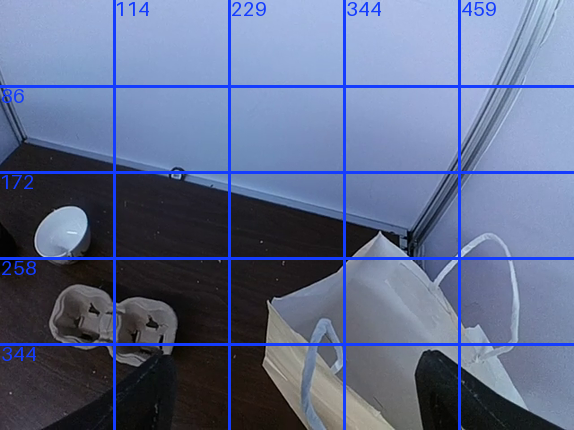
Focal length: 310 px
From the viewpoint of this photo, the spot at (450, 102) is 41.9cm away.
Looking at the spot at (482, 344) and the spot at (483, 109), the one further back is the spot at (483, 109).
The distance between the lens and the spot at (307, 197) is 63.9cm.
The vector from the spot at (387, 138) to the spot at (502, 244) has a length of 26.2cm.
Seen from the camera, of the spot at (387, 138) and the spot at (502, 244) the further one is the spot at (387, 138).
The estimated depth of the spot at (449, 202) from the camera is 52.0cm.
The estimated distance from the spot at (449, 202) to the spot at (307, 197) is 29.0cm.
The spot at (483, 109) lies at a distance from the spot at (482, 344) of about 37.9cm.
